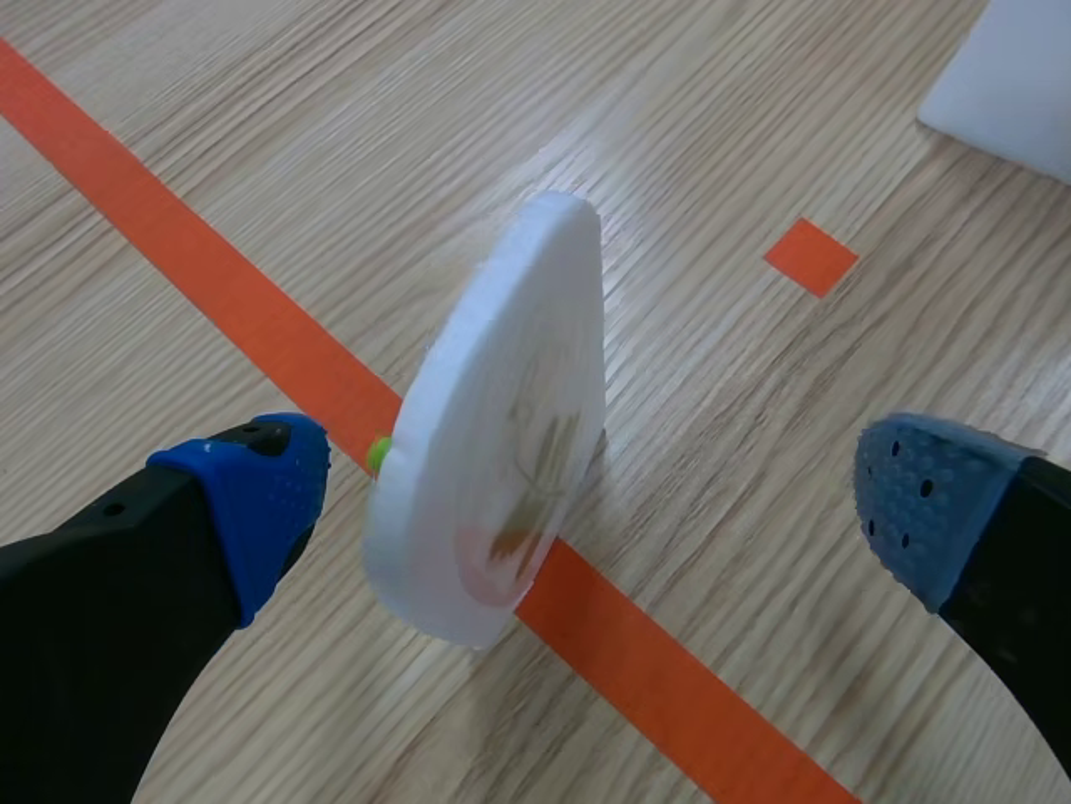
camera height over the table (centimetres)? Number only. 15.7
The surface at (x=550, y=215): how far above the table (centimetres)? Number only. 8.9
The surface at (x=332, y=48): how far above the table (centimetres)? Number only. 0.0
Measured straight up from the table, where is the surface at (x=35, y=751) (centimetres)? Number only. 9.2
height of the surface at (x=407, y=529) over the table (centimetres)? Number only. 8.9
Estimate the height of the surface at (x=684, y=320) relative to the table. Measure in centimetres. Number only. 0.0
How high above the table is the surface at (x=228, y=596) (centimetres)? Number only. 6.6
